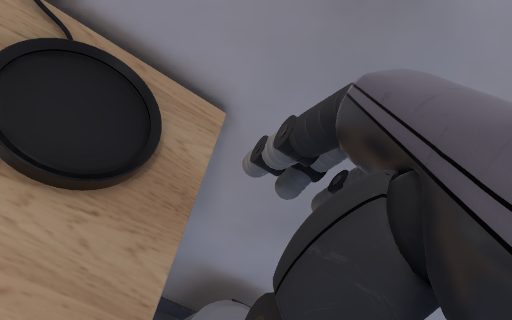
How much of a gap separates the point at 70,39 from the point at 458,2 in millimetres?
434

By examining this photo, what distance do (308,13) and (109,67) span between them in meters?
0.242

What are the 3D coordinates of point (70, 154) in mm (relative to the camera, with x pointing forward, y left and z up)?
(408, 183, 5)

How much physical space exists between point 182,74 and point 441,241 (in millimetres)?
538

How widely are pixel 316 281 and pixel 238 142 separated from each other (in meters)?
0.569

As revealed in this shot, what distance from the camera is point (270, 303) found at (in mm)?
100

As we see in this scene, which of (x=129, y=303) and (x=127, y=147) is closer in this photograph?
(x=129, y=303)

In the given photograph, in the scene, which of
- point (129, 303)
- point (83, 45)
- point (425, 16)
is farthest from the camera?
point (83, 45)

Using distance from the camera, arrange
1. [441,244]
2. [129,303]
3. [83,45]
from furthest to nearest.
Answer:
[83,45]
[129,303]
[441,244]

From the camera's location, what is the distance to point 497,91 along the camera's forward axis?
498 mm

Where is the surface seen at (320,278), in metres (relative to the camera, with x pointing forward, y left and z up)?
(0.080, -0.012, -0.023)

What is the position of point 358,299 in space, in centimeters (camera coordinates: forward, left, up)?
(7.6, -1.9, -2.6)

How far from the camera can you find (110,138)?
17.41 inches

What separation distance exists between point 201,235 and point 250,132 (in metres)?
0.335

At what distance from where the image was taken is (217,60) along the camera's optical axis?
0.541 m

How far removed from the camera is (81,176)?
39.9 cm

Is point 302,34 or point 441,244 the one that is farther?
point 302,34

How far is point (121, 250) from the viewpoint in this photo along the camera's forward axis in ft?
1.328

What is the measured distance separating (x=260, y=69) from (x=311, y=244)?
0.475 m

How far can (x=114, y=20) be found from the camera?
0.526 m

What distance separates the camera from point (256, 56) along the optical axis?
525mm

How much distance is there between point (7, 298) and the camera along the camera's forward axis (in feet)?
1.094

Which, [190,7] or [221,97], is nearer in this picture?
[190,7]
